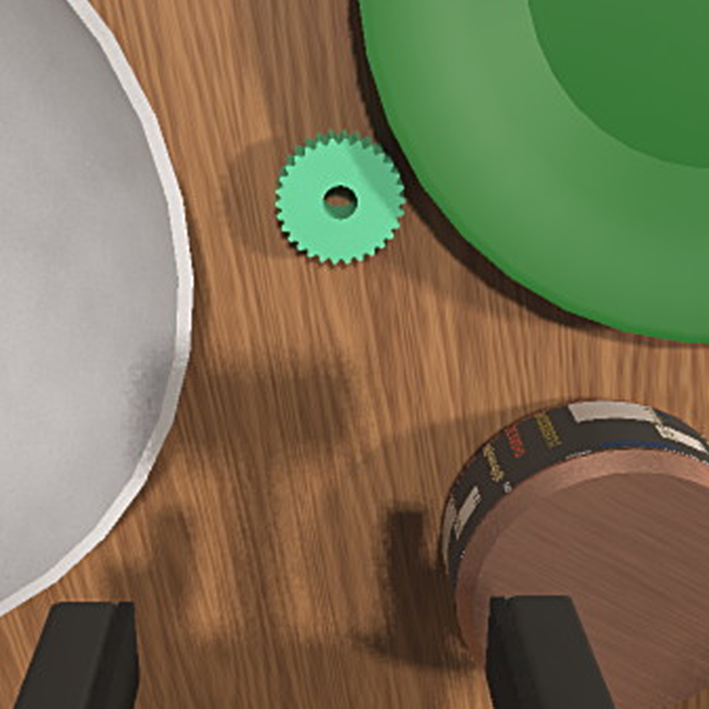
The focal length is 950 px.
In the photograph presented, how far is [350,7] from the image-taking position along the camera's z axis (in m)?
0.224

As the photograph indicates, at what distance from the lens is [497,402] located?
27.0cm

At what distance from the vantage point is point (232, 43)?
22.6 centimetres

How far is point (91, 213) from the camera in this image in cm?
22.5

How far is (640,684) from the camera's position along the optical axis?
26.7 centimetres

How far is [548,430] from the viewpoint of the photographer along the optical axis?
10.13 inches

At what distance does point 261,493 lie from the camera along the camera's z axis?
279 mm

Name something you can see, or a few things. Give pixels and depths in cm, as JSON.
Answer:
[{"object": "gear", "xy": [352, 217], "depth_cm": 23.3}, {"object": "can", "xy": [617, 545], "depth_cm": 24.8}]

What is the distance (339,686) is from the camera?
0.309m

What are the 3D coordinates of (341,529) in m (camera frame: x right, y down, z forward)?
(-0.004, 0.051, 0.285)

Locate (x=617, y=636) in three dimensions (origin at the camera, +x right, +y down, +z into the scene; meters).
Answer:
(0.069, 0.074, 0.260)
